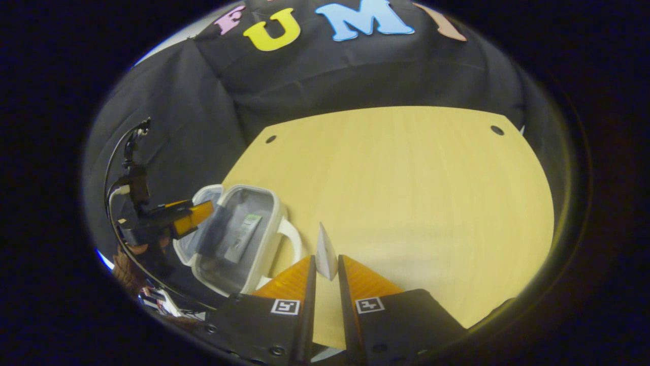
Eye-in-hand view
depth of the surface at (x=294, y=240)
Use a full sentence.
The camera depth at the surface at (x=294, y=240) is 0.265 m.

Between the wooden table near (x=406, y=178) and the suitcase handle near (x=293, y=238), what's closest to the camera? Use a full sentence.
Looking at the wooden table near (x=406, y=178) and the suitcase handle near (x=293, y=238), the camera sits closer to the suitcase handle.

The surface at (x=372, y=90) or the surface at (x=296, y=97): which one is nearer the camera? Use a full sentence.
Between the surface at (x=372, y=90) and the surface at (x=296, y=97), the one closer to the camera is the surface at (x=372, y=90).

How far off is the surface at (x=406, y=87) from whoever took this picture? Use a full sentence.
In this image, the depth of the surface at (x=406, y=87) is roughly 0.534 m.

Determine whether the surface at (x=460, y=198) is positioned farther from the camera than the surface at (x=289, y=165).
No.

From this vantage point, how far off is the surface at (x=442, y=218)? Use a full sentence.
The camera sees the surface at (x=442, y=218) at a depth of 0.235 m.

